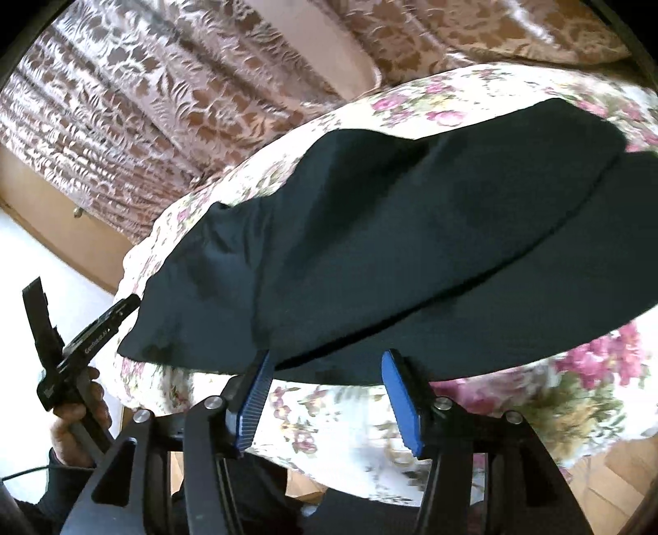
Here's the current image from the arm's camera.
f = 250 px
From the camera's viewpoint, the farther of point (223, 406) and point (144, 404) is point (144, 404).
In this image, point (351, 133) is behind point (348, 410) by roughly 43 mm.
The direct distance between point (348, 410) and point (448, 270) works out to 107 mm.
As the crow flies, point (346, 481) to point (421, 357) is 113 mm.
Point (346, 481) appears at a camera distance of 149 mm.
